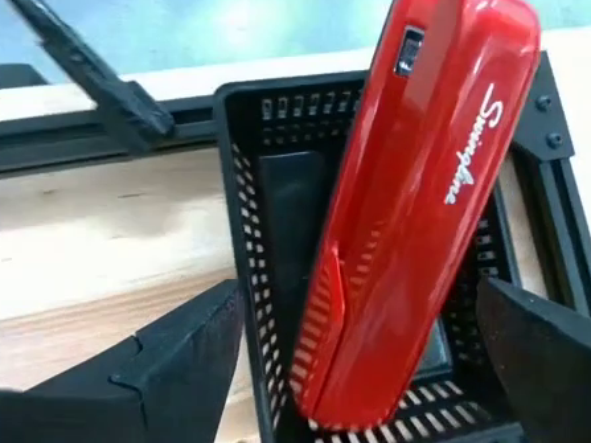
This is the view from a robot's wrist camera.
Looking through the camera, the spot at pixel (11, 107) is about 203 mm away.
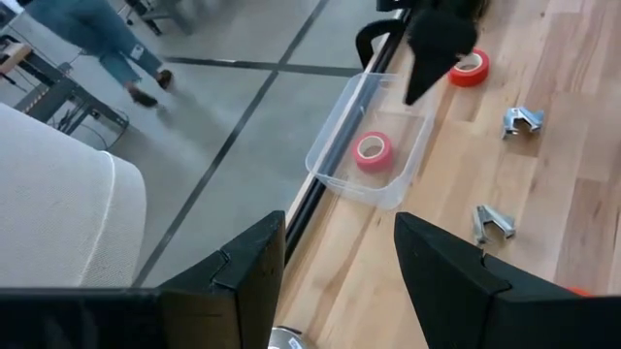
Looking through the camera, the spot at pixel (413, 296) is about 91 mm away.
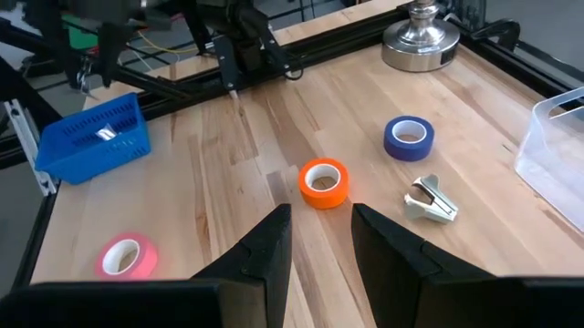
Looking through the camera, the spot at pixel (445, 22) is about 520 mm away.
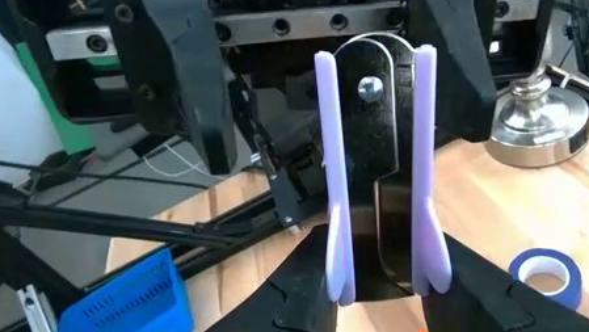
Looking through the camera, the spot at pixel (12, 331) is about 659 mm away.
